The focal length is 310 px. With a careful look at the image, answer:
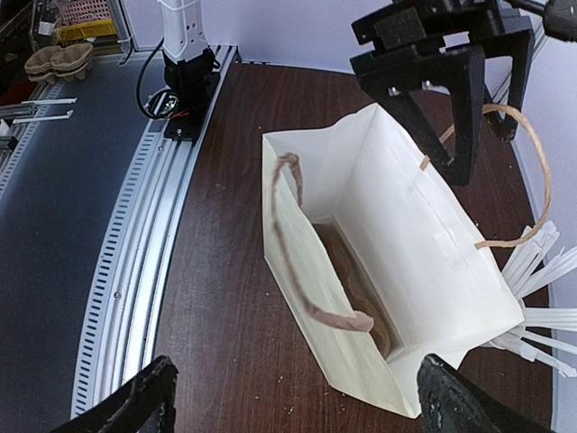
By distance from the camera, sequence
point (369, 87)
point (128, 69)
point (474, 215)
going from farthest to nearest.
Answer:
point (128, 69) > point (474, 215) > point (369, 87)

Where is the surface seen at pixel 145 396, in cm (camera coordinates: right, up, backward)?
(-4.2, -5.2, -7.0)

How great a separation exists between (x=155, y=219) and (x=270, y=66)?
0.433 metres

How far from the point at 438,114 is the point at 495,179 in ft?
0.645

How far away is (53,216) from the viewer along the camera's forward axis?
0.451 metres

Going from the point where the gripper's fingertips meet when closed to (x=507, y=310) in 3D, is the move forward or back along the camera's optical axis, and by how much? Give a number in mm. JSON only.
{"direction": "forward", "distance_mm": 84}

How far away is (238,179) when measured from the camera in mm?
510

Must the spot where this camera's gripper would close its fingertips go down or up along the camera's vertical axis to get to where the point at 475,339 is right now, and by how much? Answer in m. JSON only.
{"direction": "down", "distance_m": 0.043}

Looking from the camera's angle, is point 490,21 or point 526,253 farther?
point 526,253

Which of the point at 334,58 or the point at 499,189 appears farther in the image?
the point at 334,58

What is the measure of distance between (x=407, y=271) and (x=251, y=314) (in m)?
0.227

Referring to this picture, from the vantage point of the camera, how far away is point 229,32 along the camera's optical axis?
64.5 centimetres

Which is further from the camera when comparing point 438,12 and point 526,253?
point 526,253

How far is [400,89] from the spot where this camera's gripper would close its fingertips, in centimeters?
13.2

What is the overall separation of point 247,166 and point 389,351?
0.375 meters

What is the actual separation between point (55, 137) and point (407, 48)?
2.371 feet

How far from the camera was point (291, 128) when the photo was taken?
567mm

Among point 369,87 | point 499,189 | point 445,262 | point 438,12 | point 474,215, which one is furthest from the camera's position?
point 499,189

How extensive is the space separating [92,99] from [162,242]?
43.3cm

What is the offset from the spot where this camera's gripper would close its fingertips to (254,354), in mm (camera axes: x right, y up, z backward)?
(-55, -139, -300)

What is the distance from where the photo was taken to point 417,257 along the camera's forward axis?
0.277m

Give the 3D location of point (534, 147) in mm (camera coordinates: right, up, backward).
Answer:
(570, 158, -557)

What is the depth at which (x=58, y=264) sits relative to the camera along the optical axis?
0.413 meters

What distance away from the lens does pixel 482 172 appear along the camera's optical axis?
56.0 centimetres

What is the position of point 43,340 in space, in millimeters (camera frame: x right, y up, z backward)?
(-408, -207, -355)

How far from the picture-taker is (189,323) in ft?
1.321

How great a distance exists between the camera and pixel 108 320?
38.8cm
